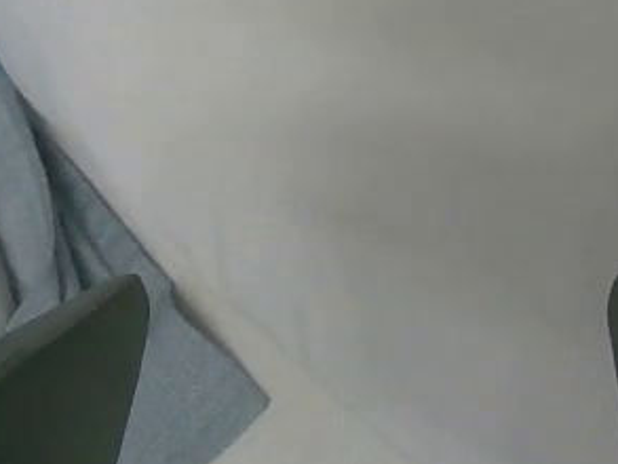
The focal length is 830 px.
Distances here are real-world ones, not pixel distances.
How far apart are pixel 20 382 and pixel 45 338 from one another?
1.2 centimetres

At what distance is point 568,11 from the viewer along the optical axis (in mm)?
370

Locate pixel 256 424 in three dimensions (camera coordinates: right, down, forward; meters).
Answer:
(-0.028, 0.105, 0.459)

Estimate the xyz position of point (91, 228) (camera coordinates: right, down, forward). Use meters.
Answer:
(-0.125, -0.002, 0.490)

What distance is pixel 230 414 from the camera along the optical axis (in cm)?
46.1

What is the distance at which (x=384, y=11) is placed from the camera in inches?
15.98

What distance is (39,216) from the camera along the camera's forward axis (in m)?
0.48

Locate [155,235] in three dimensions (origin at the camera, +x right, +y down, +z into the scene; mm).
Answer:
(-87, 1, 478)

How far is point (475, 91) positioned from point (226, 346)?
7.67 inches

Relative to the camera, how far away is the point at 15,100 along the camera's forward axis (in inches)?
19.36

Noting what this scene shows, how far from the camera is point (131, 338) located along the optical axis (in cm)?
14.7

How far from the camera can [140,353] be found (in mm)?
150

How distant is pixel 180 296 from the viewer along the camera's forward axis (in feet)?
1.55

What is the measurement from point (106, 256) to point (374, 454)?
0.19 m

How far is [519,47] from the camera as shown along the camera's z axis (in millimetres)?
381
